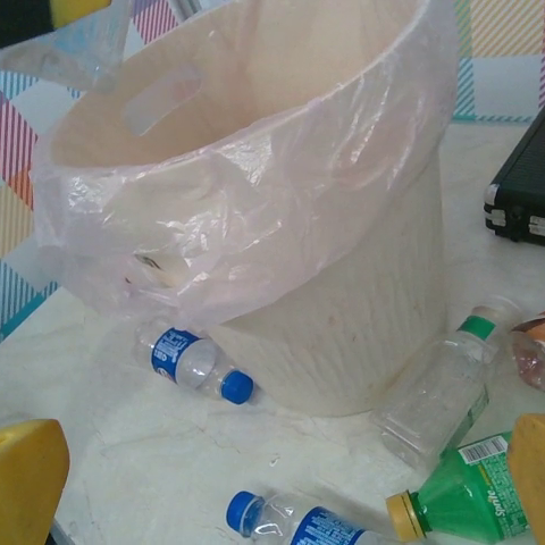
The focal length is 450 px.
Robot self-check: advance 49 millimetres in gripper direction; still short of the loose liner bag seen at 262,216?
yep

